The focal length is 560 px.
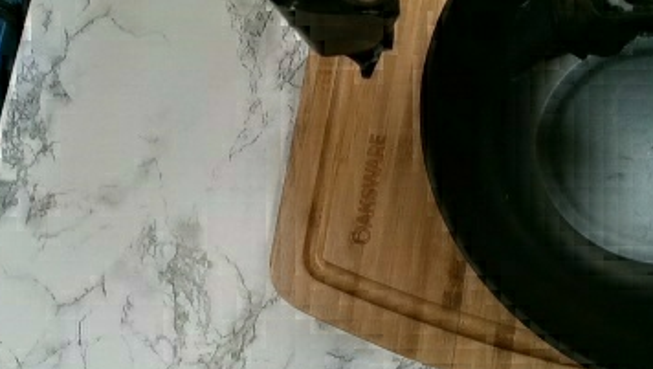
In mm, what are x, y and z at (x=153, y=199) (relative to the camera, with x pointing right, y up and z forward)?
(-92, -8, 303)

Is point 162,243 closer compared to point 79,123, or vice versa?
point 162,243

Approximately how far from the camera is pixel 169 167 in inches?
11.91

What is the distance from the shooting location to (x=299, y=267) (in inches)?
9.90

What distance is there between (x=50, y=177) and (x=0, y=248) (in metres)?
0.050

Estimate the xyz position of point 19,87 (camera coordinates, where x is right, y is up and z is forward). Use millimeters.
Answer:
(-183, 58, 342)

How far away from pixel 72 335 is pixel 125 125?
0.375ft

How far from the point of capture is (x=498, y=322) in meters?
0.227

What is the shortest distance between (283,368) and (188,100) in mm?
146

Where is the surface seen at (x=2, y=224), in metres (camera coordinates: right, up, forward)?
(-0.185, -0.023, 0.331)

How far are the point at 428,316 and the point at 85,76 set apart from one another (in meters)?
0.235

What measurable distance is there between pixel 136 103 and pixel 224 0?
0.075 meters

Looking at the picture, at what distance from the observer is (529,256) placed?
21.2 centimetres

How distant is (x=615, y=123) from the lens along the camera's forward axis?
0.226m

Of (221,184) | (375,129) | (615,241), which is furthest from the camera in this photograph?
(221,184)

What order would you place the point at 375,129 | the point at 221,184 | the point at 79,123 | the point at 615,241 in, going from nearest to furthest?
the point at 615,241 → the point at 375,129 → the point at 221,184 → the point at 79,123

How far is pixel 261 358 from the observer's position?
0.272 m

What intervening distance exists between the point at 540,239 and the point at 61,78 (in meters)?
0.276

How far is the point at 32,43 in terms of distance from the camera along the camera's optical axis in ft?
1.130

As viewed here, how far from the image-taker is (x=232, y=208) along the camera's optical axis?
28.8 centimetres

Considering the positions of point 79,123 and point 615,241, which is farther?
point 79,123

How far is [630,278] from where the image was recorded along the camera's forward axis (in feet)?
0.698
